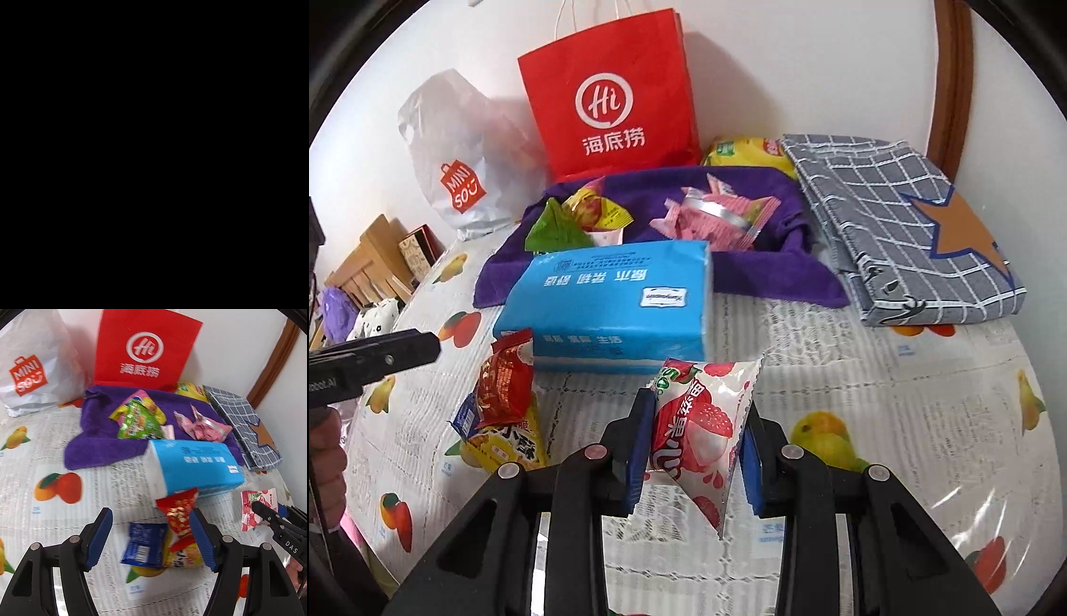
Relative to the camera, the blue tissue pack at (617, 303) sits at a depth of 17.0 cm.
The range from the camera to the yellow bag at (745, 149) is 36.7 cm.
The distance from the camera to the folded grey checked cloth at (906, 228) is 25.5 cm.
The spot at (917, 221) sits 26.4 cm from the camera.
